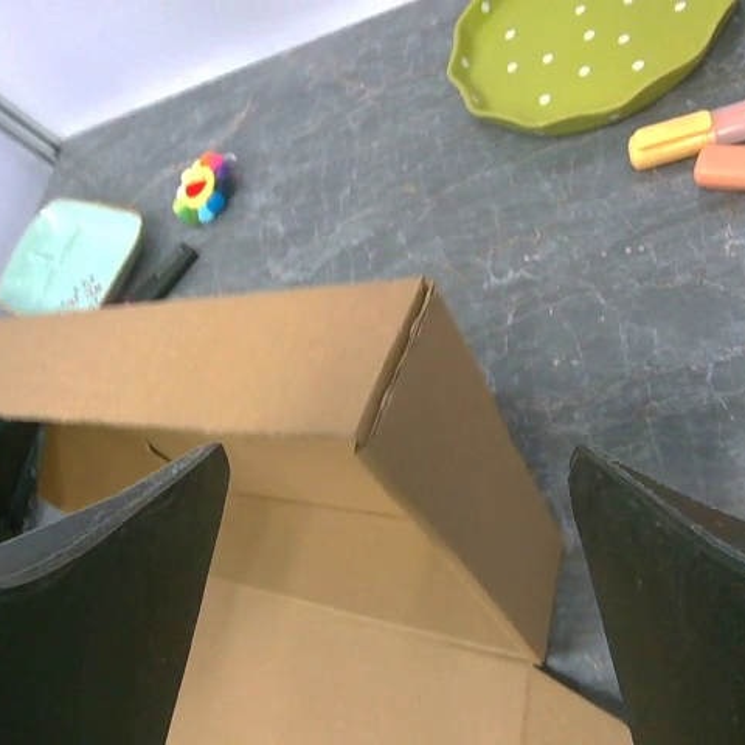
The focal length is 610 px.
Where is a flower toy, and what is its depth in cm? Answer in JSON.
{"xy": [207, 182], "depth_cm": 55.1}
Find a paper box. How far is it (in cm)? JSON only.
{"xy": [379, 604], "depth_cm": 32.7}
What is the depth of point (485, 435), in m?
0.216
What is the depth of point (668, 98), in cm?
37.2
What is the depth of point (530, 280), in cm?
37.0
